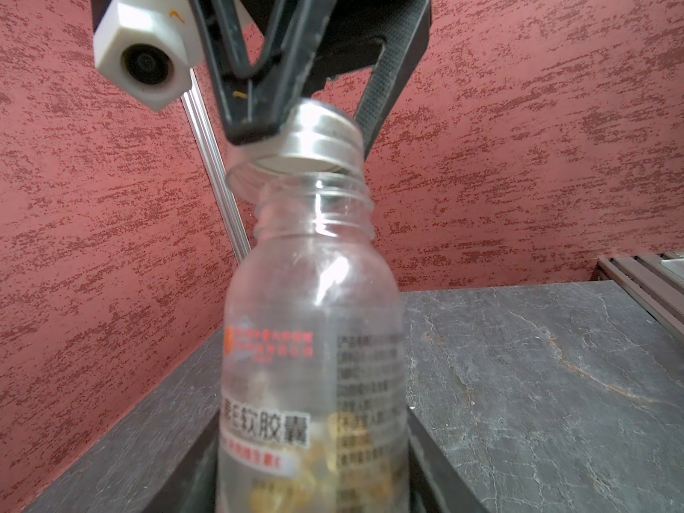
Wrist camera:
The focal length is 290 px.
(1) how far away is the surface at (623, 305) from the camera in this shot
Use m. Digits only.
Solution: 0.431
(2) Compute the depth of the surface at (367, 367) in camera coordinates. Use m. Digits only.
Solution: 0.064
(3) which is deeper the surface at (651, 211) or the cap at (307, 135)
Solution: surface at (651, 211)
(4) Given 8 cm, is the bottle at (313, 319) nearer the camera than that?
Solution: yes
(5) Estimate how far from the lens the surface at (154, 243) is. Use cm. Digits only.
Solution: 53.2
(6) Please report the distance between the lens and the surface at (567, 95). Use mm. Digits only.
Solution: 479
